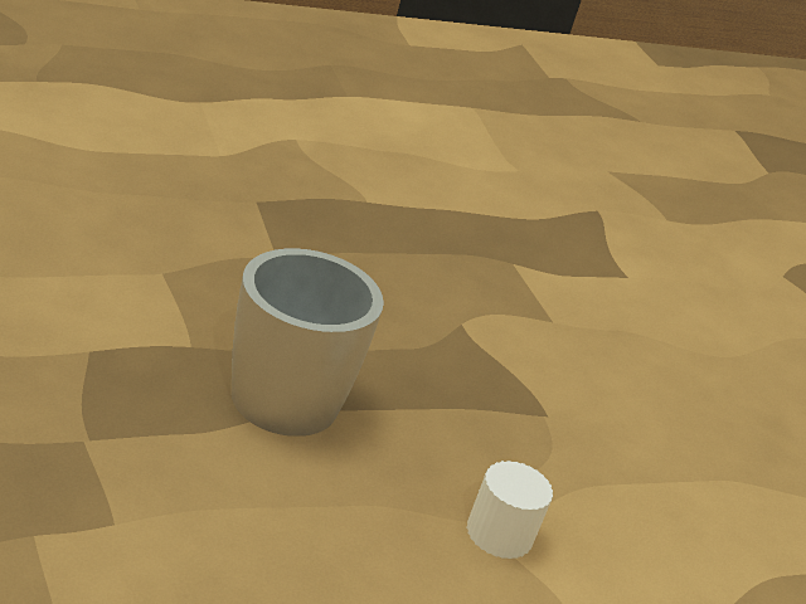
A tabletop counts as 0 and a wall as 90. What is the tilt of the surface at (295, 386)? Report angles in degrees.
84

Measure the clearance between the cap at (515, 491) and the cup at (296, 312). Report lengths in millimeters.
56

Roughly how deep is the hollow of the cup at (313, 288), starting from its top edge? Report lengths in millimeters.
42

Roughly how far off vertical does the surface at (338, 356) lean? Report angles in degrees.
3

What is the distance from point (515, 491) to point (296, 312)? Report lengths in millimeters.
105

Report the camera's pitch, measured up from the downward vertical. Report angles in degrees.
58

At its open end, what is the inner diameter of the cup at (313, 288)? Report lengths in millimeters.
41

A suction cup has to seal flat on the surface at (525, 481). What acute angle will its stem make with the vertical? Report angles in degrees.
0

